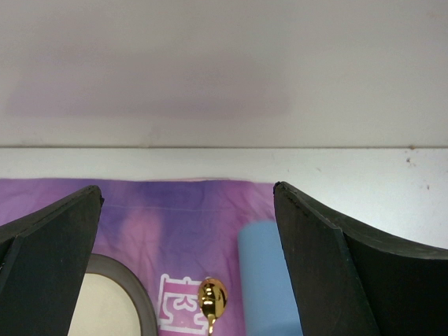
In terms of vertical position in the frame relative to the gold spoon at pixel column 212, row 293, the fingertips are further up.
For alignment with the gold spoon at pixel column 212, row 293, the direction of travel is right.
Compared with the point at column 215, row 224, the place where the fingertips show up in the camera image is higher.
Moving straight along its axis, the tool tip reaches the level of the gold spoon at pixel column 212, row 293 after 1.3 inches.
